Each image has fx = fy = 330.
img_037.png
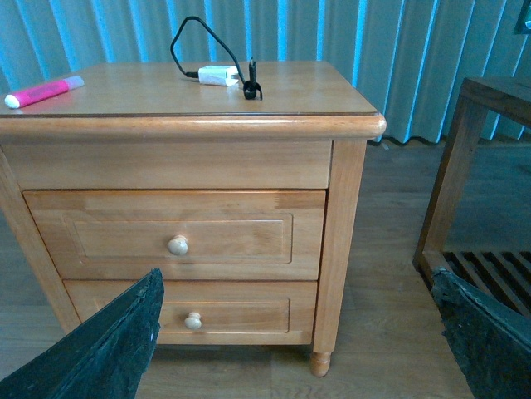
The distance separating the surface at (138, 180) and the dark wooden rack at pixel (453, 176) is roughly 60cm.
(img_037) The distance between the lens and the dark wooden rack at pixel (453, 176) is 67cm.
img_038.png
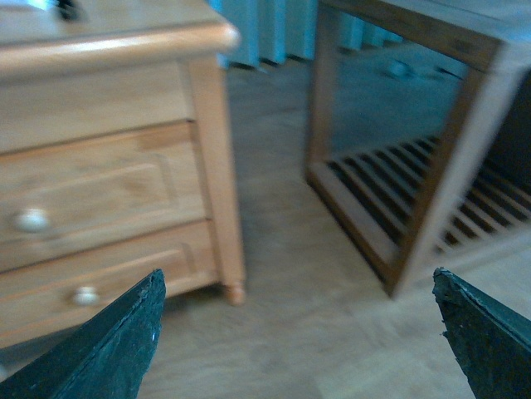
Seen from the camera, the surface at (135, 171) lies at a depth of 36cm.
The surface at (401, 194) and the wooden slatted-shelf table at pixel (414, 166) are 12cm apart.
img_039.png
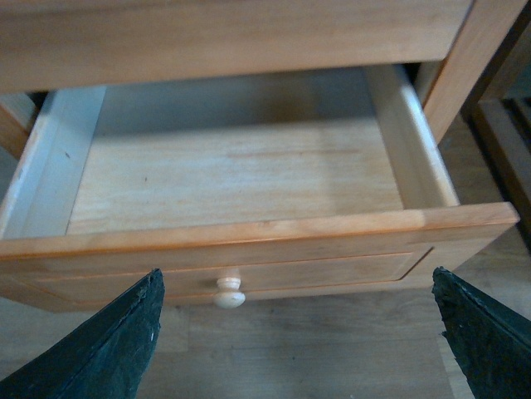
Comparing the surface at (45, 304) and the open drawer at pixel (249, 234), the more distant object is the surface at (45, 304).
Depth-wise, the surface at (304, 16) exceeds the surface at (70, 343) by 16cm.
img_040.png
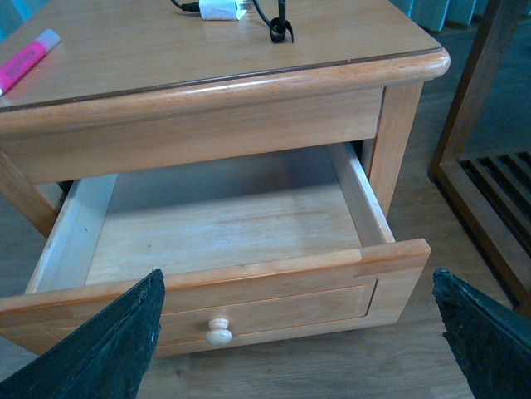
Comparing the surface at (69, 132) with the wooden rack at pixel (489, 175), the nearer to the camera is the surface at (69, 132).
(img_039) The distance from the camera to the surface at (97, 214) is 33cm.
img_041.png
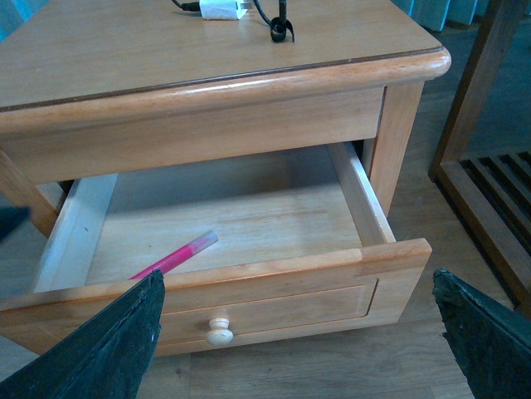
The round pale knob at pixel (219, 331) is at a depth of 29cm.
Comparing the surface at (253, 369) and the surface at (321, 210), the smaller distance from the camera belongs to the surface at (321, 210).
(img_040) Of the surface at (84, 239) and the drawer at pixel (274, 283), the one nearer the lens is the drawer at pixel (274, 283).
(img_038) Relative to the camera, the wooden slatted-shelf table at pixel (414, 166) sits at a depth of 84cm.
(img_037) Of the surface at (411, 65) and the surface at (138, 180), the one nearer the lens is the surface at (138, 180).
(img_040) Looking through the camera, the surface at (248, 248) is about 41cm away.
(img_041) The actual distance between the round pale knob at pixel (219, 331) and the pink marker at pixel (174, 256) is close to 13cm.
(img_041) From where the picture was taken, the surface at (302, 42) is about 32cm away.
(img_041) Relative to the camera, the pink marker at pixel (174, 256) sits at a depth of 39cm.
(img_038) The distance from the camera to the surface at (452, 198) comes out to 47cm.
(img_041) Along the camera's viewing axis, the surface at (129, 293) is 9cm out.
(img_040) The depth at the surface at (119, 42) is 36cm.
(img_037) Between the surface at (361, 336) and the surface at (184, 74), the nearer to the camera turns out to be the surface at (184, 74).
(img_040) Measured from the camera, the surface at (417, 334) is 59cm away.
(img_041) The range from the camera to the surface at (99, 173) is 35cm.
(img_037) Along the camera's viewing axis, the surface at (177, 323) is 52cm out.
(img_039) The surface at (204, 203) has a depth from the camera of 34cm.
